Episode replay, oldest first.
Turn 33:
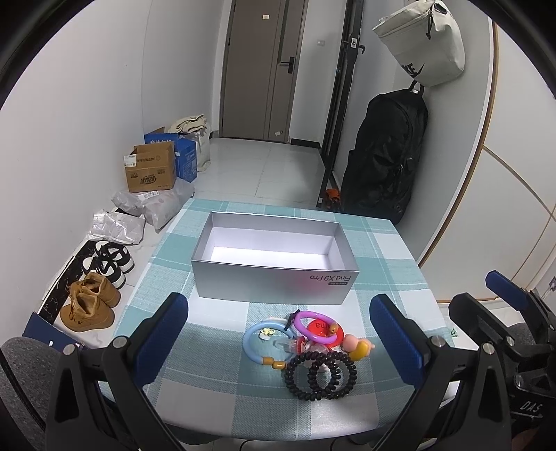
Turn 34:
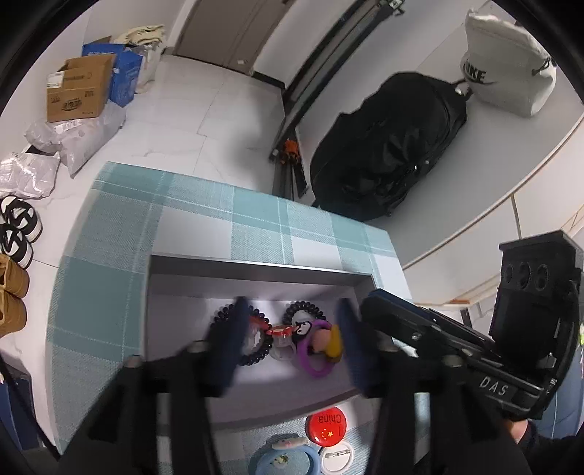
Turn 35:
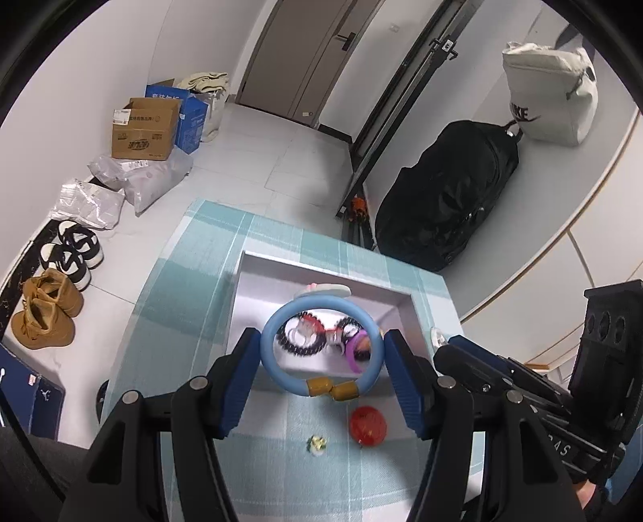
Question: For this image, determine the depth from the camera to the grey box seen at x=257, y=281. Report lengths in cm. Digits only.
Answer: 22.4

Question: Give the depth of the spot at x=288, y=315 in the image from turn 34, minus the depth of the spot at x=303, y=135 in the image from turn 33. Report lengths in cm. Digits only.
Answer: -210.7

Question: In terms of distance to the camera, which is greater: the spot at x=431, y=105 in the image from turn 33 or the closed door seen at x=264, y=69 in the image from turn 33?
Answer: closed door seen at x=264, y=69 in the image from turn 33

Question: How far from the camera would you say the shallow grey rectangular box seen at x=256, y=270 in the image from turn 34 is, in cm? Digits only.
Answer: 14.6

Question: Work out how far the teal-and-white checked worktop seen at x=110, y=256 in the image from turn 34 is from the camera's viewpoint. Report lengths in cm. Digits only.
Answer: 13.8

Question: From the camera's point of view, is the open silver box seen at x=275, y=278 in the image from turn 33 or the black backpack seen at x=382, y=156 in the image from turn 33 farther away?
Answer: black backpack

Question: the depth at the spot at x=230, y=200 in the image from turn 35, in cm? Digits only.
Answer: 97.5

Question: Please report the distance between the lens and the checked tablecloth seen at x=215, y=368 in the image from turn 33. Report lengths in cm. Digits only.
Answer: 17.5

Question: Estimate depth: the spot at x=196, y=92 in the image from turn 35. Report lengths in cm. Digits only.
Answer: 88.8

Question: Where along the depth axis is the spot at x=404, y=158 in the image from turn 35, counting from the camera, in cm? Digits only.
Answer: 102.0

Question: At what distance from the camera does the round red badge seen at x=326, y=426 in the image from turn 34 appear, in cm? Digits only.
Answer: 14.9

